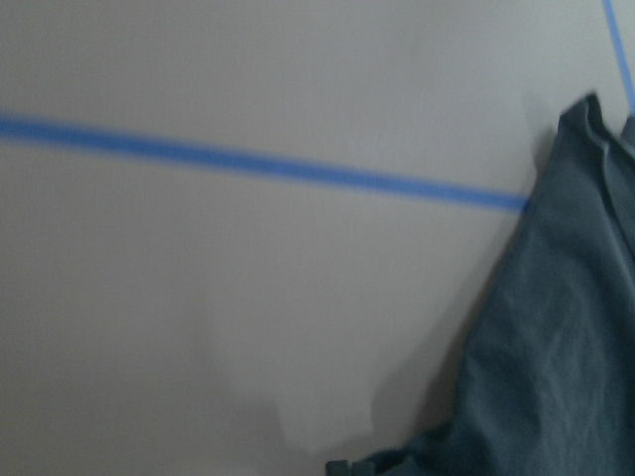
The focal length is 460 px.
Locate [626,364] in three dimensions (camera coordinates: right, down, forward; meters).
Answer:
(0.167, 0.067, 0.248)

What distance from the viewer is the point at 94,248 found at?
180mm

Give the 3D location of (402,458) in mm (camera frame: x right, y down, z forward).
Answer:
(35, 92, 194)

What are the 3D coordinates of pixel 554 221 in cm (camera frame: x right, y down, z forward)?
(13.2, -1.1, 25.8)

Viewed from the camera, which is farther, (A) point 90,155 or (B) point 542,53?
(B) point 542,53

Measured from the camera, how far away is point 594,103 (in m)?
0.292

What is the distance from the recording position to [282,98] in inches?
8.93

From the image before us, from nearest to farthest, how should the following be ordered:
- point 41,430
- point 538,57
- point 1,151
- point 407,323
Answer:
1. point 41,430
2. point 1,151
3. point 407,323
4. point 538,57

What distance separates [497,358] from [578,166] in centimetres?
13.7

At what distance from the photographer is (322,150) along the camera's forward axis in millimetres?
226

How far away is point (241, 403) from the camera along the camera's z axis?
0.592 feet

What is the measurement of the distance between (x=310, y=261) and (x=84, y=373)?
9.8cm

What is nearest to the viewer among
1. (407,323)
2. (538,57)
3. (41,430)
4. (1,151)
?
(41,430)

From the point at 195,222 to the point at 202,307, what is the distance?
36mm

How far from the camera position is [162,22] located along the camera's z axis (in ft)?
0.717

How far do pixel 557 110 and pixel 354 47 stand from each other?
0.460ft

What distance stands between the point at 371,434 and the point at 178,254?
0.110 m

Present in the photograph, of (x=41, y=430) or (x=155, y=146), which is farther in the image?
(x=155, y=146)

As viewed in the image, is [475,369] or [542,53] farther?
[542,53]

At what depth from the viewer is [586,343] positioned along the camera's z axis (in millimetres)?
244

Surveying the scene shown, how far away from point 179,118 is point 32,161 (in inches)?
2.40

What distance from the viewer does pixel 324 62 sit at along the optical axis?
0.242 metres

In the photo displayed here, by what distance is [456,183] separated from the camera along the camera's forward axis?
0.814ft
